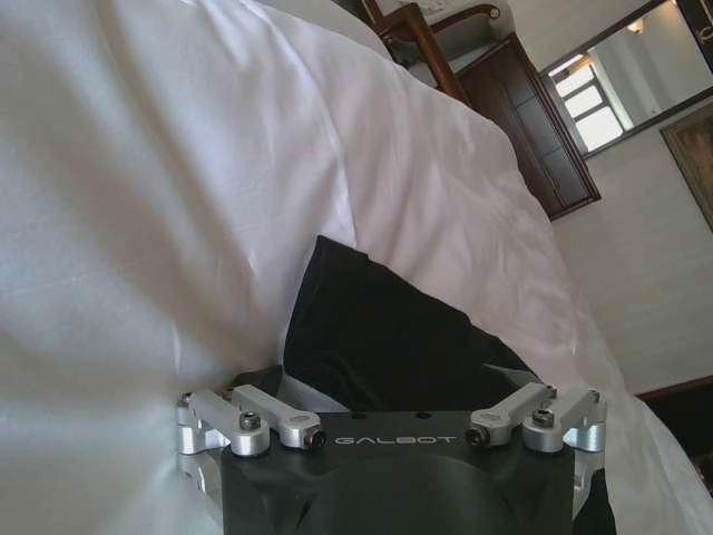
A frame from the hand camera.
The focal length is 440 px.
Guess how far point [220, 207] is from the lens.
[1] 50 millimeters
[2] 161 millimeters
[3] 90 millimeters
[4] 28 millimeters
2

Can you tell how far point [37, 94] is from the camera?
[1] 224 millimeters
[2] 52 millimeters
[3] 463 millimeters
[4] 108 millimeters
4

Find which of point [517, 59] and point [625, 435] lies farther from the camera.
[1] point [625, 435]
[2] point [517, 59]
2

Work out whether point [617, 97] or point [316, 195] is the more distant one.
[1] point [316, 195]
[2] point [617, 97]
2

